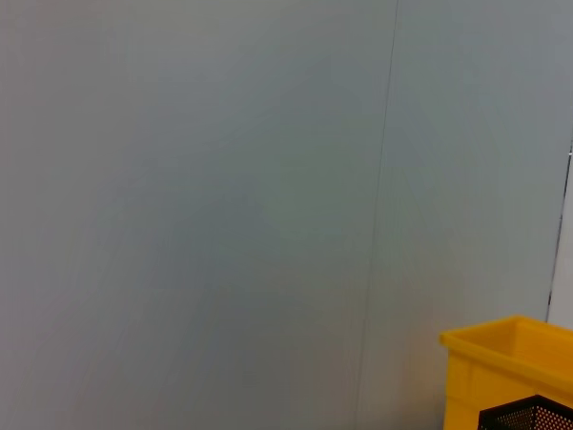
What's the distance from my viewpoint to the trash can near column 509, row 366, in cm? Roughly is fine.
50
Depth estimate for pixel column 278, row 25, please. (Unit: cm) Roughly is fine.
44
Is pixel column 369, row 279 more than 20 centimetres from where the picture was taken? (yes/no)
yes
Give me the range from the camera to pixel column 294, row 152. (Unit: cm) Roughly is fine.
47
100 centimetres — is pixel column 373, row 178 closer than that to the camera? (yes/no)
yes
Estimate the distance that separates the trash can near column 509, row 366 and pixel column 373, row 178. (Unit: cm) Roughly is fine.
20
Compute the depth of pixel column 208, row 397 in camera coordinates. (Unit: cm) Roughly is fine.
45
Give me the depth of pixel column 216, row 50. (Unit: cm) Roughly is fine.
41
